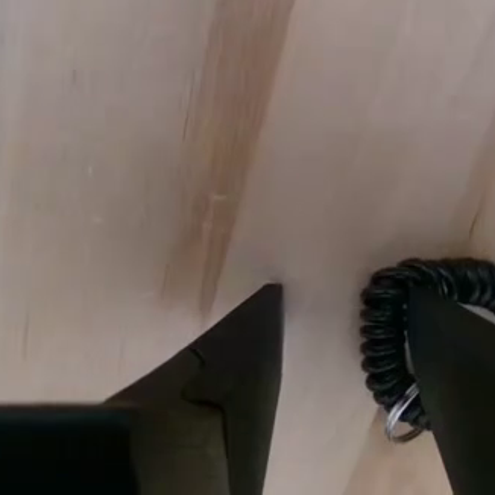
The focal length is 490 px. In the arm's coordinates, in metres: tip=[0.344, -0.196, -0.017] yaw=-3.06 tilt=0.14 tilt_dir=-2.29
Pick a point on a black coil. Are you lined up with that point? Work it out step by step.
Black coil: pixel (469, 281)
Where the gripper would land: (348, 312)
Offset right in the picture ≈ 0.020 m
Offset up in the picture ≈ 0.012 m
Picture right, in the arm's axes = (cos(yaw), sin(yaw)) = (cos(-3.06), sin(-3.06)) = (-0.997, -0.082)
Picture up, in the arm's axes = (-sin(yaw), cos(yaw)) = (0.082, -0.997)
Move = offset right * picture right + offset up * picture up = 0.020 * (-0.997, -0.082) + 0.012 * (0.082, -0.997) = (-0.019, -0.014) m
Target = tip + move = (0.344, -0.196) + (-0.019, -0.014) = (0.325, -0.210) m
Distance to move = sqrt((-0.019)^2 + (-0.014)^2) = 0.024 m
Lined up (within 0.02 m)? 0.024 >= 0.02, so no
